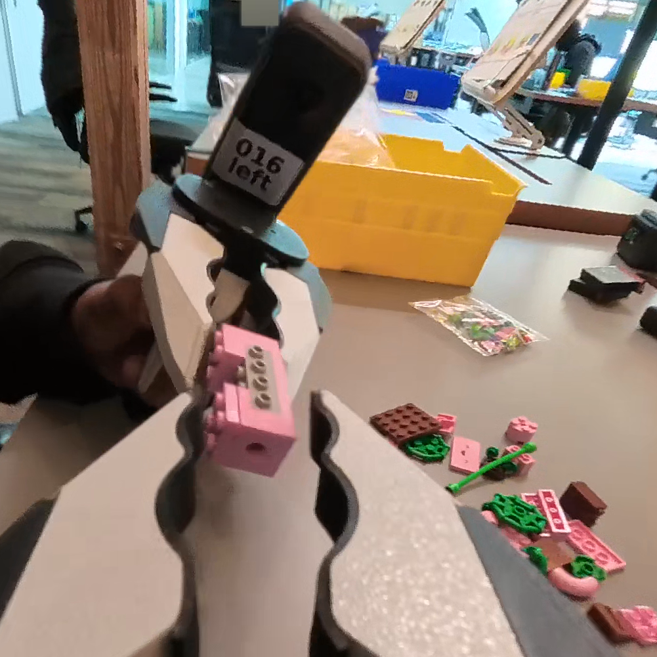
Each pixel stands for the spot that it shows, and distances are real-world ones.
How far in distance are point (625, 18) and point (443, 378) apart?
6.24 m

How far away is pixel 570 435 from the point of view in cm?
36.9

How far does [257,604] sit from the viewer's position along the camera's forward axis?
204 mm

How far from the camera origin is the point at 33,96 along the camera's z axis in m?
5.02

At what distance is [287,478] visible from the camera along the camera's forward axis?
0.917 feet

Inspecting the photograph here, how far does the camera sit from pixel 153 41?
18.035 feet

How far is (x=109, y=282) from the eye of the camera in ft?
0.98

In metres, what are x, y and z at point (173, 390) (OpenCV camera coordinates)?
(-0.082, 0.034, 0.267)

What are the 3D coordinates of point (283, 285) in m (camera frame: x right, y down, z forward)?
(-0.021, -0.015, 0.237)

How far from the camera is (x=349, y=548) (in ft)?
0.26

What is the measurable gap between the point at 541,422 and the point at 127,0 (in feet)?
5.99

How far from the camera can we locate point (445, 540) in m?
0.08

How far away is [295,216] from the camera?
54.5cm

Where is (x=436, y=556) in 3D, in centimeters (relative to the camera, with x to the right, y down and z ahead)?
(1.7, 3.6, 8.0)
